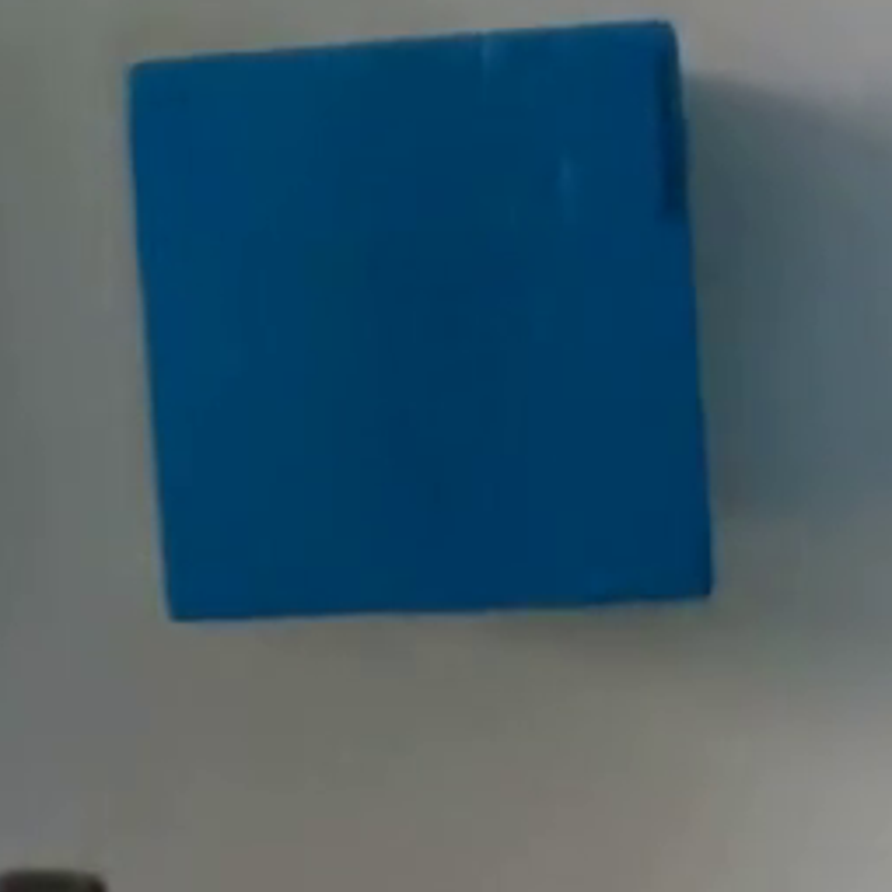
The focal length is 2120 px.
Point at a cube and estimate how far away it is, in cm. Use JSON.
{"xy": [421, 320], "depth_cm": 19.3}
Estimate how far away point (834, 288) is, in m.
0.237
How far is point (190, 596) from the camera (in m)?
0.197
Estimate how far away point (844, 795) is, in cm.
23.9
